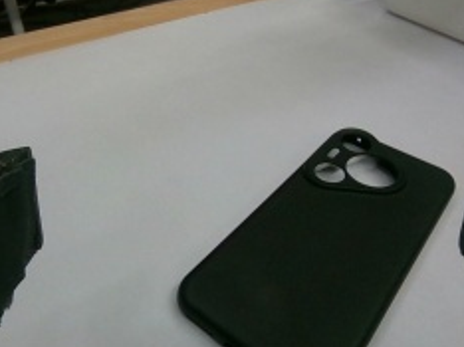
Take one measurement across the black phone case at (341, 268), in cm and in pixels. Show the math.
Actual size ≈ 7.5 cm
Endpoints: (249, 216), (392, 297)
Apparent size = sqrt((392 - 249)^2 + (297 - 216)^2) = 164 px
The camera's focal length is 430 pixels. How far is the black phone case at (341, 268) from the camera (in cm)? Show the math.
Distance from the camera = focal length * actual size / apparent size = 430 * 7.5 / 164 = 19.7 cm
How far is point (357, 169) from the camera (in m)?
0.26
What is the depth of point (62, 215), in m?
0.23
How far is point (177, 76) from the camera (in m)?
0.35
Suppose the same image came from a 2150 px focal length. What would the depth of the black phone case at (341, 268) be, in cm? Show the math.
Distance from the camera = focal length * actual size / apparent size = 2150 * 7.5 / 164 = 98.3 cm
